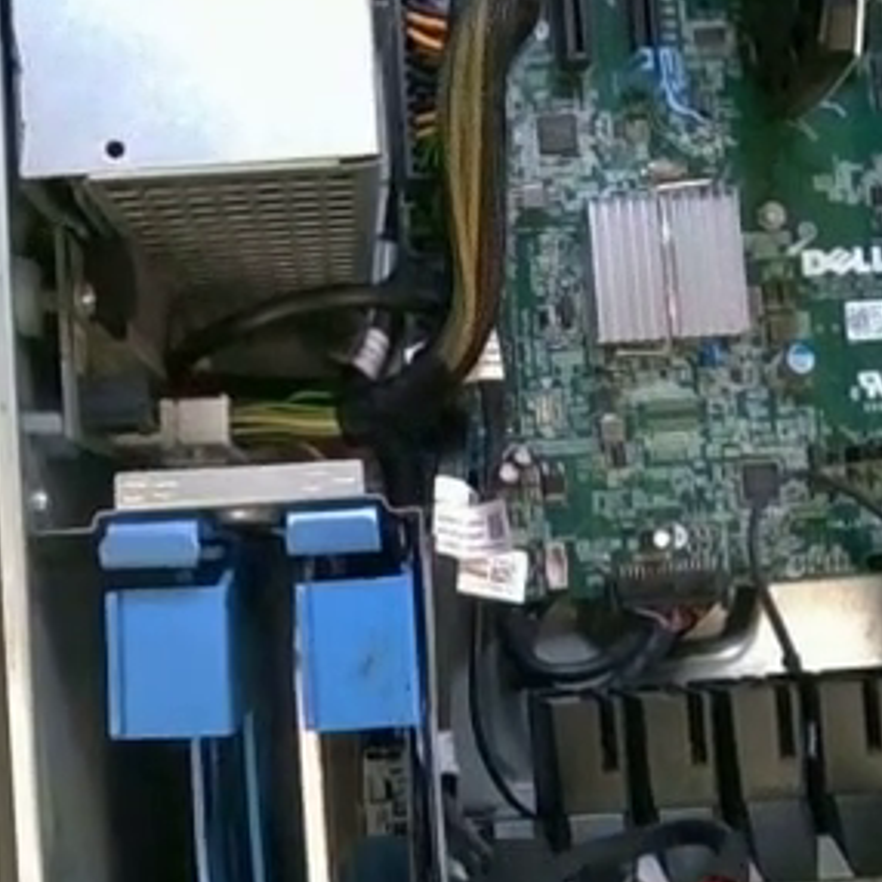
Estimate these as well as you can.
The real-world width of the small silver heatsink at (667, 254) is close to 43 millimeters.
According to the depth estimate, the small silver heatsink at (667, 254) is 349 millimeters from the camera.
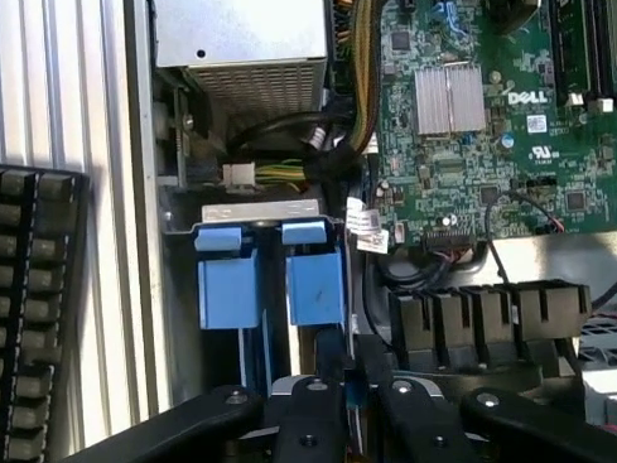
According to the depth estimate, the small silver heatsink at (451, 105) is 323 millimeters from the camera.
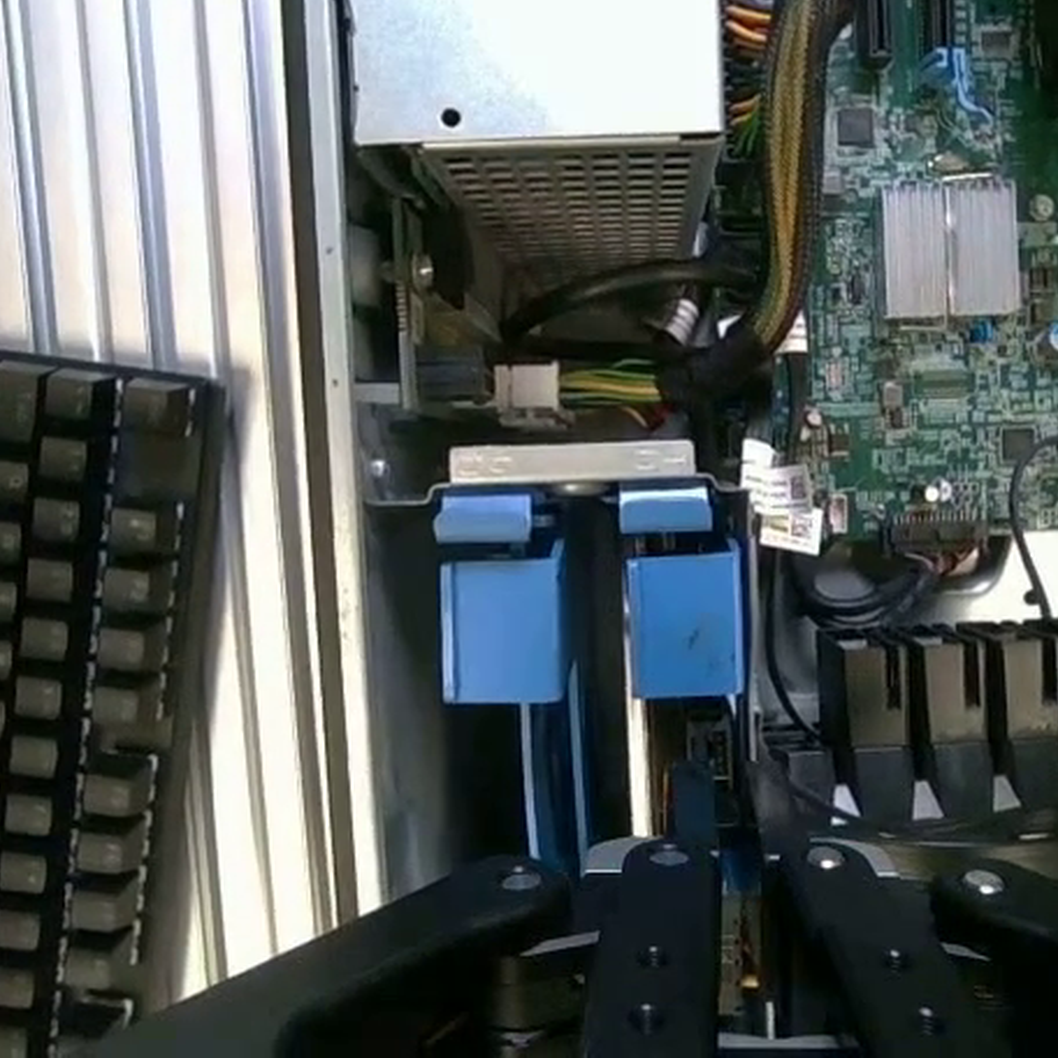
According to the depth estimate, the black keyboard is 286 millimeters from the camera.
